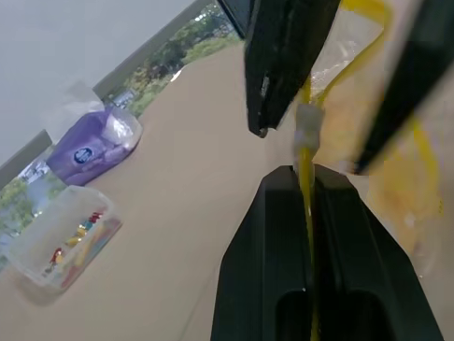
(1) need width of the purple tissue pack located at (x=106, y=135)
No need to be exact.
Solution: 8 centimetres
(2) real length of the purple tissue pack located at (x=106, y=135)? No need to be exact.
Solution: 14 centimetres
